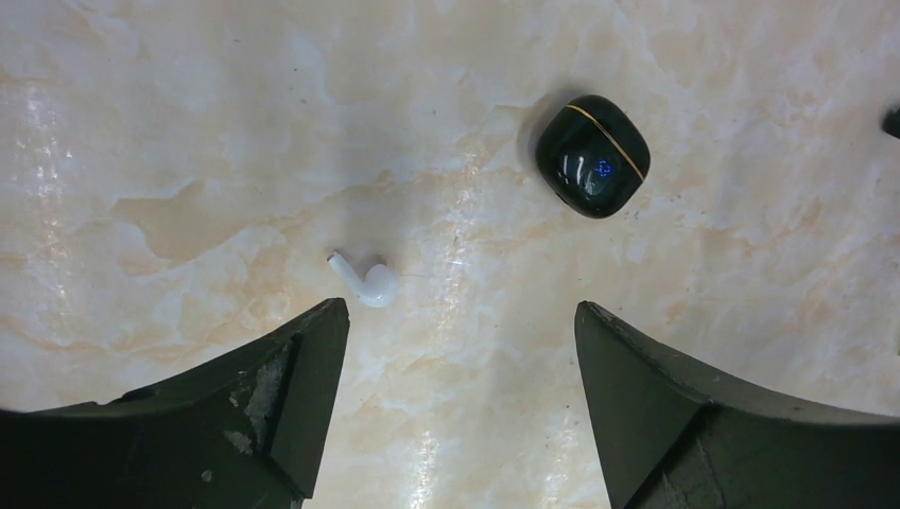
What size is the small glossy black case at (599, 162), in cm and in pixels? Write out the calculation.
True span ≈ 5.0 cm
Edges: (555, 118), (632, 195)
Span in pixels = √((632 − 555)² + (195 − 118)²) = 109 px
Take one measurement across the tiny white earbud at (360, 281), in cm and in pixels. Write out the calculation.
True span ≈ 2.7 cm
Edges: (339, 275), (397, 291)
Span in pixels = √((397 − 339)² + (291 − 275)²) = 60 px
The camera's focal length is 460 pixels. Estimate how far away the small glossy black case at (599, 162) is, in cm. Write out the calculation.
Distance = focal length × true span / span in pixels = 460 × 5.0 / 109 = 21.1 cm
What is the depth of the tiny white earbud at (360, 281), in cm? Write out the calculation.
Distance = focal length × true span / span in pixels = 460 × 2.7 / 60 = 20.7 cm
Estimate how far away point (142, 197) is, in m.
0.17
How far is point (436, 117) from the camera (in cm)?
19.1
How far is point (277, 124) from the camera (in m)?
0.17
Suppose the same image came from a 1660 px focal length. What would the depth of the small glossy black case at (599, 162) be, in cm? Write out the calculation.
Distance = focal length × true span / span in pixels = 1660 × 5.0 / 109 = 76.1 cm
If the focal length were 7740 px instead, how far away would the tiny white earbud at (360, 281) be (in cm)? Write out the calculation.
Distance = focal length × true span / span in pixels = 7740 × 2.7 / 60 = 348.3 cm
